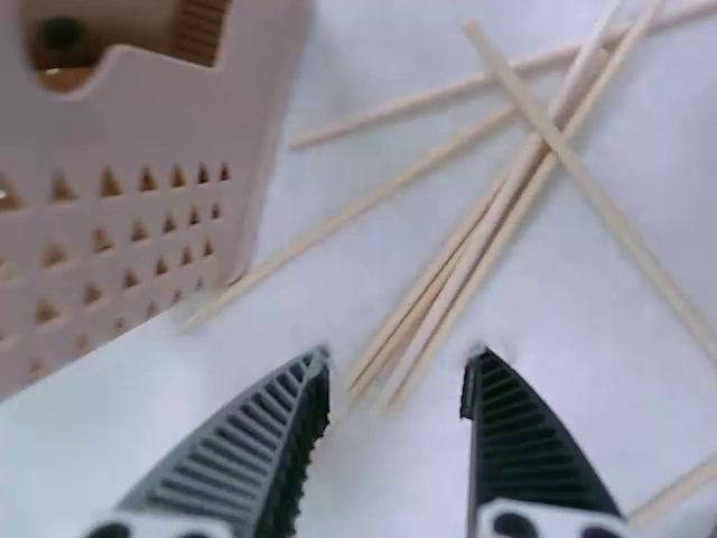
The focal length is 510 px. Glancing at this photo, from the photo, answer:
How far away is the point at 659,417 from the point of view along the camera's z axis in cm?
20.6

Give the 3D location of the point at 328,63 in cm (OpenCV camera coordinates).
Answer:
(-0.7, -7.6, 19.4)

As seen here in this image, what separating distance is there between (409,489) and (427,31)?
198mm

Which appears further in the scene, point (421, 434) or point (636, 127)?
point (421, 434)

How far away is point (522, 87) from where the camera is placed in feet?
0.603

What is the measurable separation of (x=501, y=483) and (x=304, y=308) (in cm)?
14.6

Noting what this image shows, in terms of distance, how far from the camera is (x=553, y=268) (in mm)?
198

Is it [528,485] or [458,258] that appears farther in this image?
[458,258]

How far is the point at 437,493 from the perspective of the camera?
23.8 cm

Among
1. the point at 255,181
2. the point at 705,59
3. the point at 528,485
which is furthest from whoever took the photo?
the point at 255,181

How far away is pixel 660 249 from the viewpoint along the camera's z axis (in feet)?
0.620

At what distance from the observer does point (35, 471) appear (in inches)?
11.48

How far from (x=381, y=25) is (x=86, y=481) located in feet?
0.915

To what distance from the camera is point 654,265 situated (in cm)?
19.1

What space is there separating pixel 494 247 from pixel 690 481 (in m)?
0.129

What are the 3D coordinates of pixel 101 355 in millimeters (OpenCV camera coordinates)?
(-124, 46, 256)

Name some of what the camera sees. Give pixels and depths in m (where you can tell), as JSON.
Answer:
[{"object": "loose chopsticks", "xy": [504, 212], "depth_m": 0.197}, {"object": "basket wall", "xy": [134, 191]}]

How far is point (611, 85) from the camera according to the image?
178 mm
